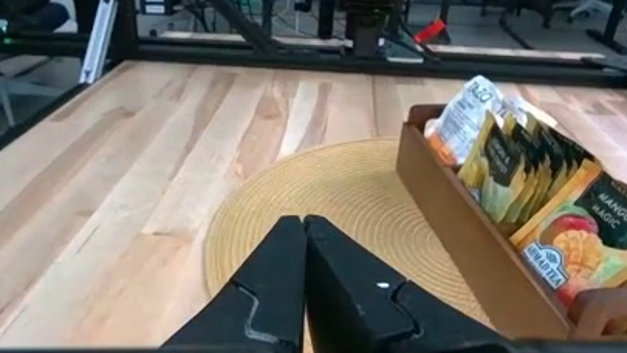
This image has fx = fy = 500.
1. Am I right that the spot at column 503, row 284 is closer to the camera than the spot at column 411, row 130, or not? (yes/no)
yes
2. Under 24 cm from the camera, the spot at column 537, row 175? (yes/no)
no
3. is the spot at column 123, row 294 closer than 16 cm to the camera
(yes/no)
no
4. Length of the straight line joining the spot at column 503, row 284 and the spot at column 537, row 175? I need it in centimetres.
6.9 cm
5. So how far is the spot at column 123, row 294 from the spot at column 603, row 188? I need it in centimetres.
28.8 cm
